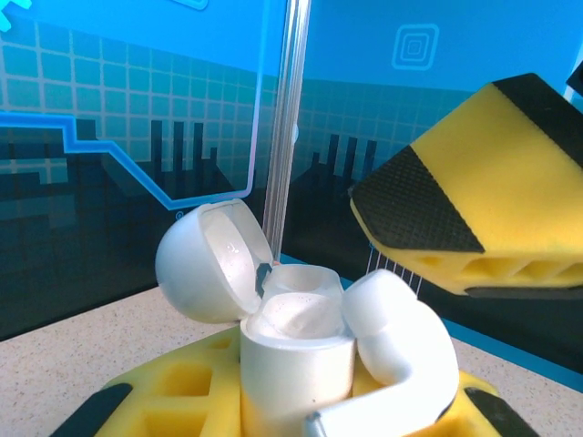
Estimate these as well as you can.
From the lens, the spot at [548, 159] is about 8 cm away.
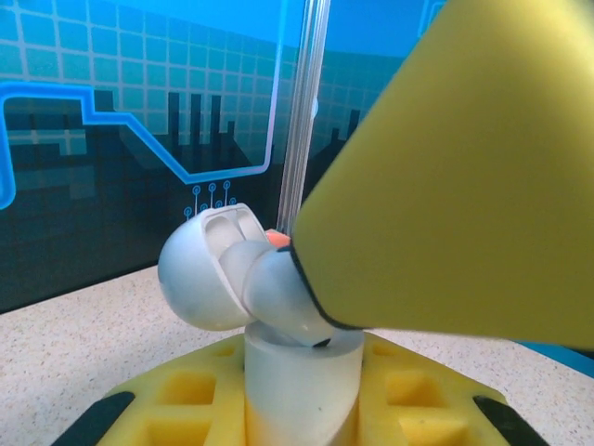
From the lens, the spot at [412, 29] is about 64 cm away.
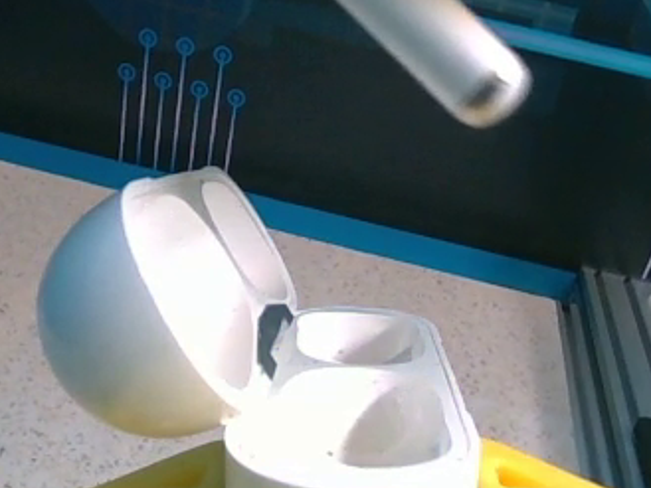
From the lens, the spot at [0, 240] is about 63 cm away.
